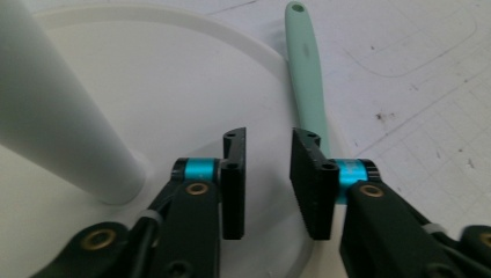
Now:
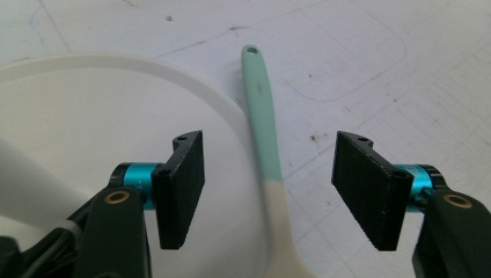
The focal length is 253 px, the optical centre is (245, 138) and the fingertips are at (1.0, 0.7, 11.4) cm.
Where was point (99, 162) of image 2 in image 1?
[154, 129]
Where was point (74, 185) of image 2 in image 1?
[133, 153]
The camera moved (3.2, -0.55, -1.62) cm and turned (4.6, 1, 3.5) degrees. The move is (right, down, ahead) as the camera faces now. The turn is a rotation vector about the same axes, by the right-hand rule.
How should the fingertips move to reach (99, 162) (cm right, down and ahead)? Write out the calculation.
In image 1: (154, 129)
Lens distortion: small
With the camera's turn undone = (154, 129) rotated by (-4.6, -1, -3.5) degrees = (149, 155)
Disparity in x = 149 - 99 = 50 px
Pixels from centre = 149 - 245 = -96 px
Depth = (focal length * move right - pixels from centre * move ahead) / disparity = (253 * 3.2 - (-96) * (-1.62)) / 50 = (809.6 - 155.52) / 50 = 654.08 / 50 = 13.1 cm
Right of the camera ≈ -7.7 cm
Down from the camera ≈ 1.3 cm
Offset = (right, down, depth) - fingertips = (-7.7, 1.3, 13.1) - (1.0, 0.7, 11.4) = (-8.7, 0.6, 1.7) cm
If I closed now, would that point be between the fingertips? no
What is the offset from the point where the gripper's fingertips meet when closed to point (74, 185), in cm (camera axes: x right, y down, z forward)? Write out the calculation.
In image 1: (133, 153)
Lens distortion: small
With the camera's turn undone = (133, 153) rotated by (-4.6, -1, -3.5) degrees = (128, 181)
Disparity in x = 128 - 74 = 54 px
Pixels from centre = 128 - 245 = -117 px
Depth = (focal length * move right - pixels from centre * move ahead) / disparity = (253 * 3.2 - (-117) * (-1.62)) / 54 = (809.6 - 189.54) / 54 = 620.06 / 54 = 11.5 cm
Right of the camera = (x - centre x) * depth / focal length = (74 - 245) * 11.5 / 253 = -7.8 cm
Down from the camera = (y - centre y) * depth / focal length = (185 - 138) * 11.5 / 253 = 2.1 cm
Offset = (right, down, depth) - fingertips = (-7.8, 2.1, 11.5) - (1.0, 0.7, 11.4) = (-8.8, 1.4, 0.1) cm
If I closed now, would that point be between the fingertips? no
